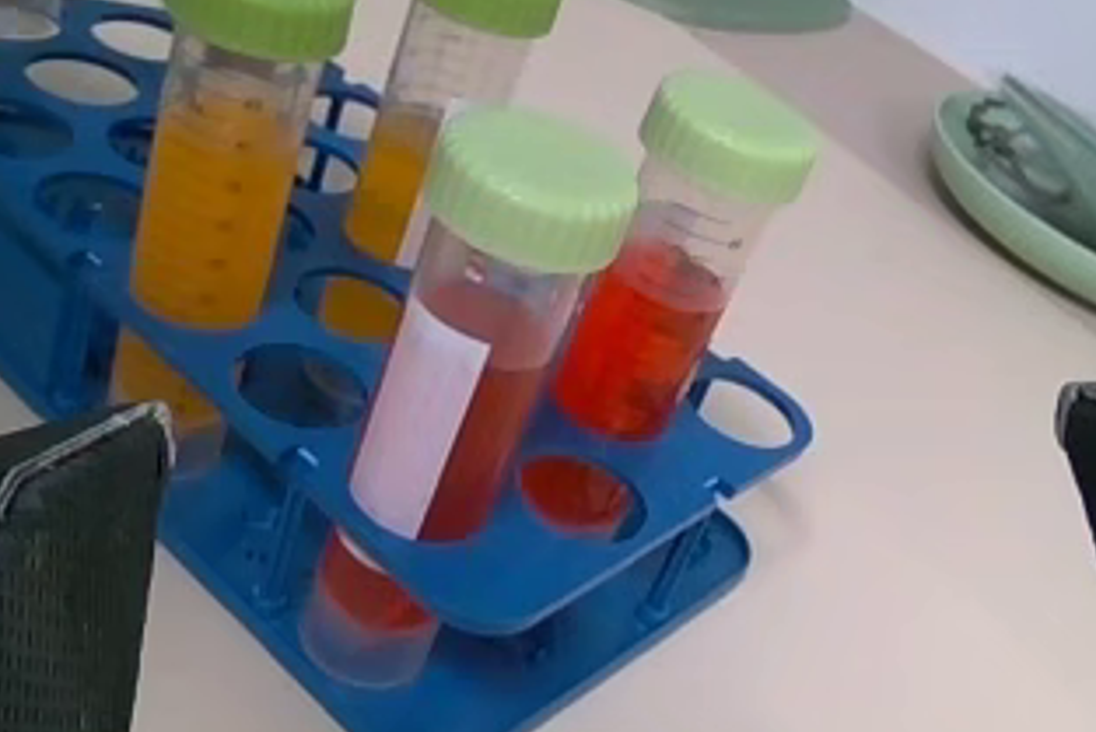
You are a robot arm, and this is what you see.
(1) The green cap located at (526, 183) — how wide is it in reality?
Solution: approx. 0.032 m
